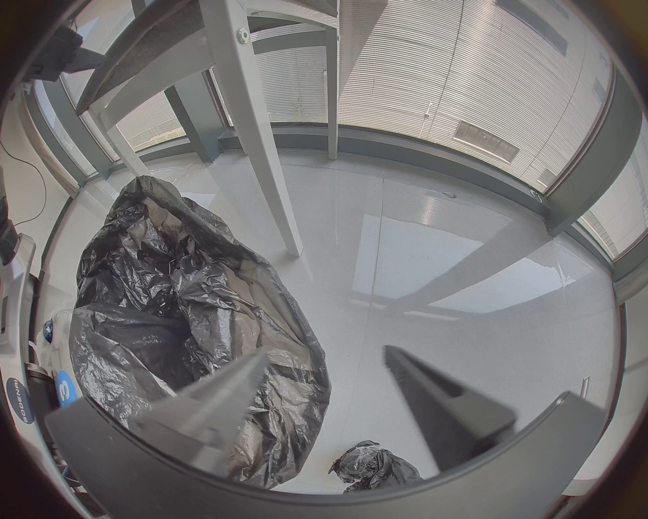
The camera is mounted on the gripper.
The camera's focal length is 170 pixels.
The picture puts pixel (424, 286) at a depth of 13.7 inches.
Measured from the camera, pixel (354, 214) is 17.3 inches away.
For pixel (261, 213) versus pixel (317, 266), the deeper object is pixel (261, 213).
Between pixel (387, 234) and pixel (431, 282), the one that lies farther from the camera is pixel (387, 234).
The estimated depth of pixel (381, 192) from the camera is 18.5 inches.
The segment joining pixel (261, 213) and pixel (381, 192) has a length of 13.6 inches.
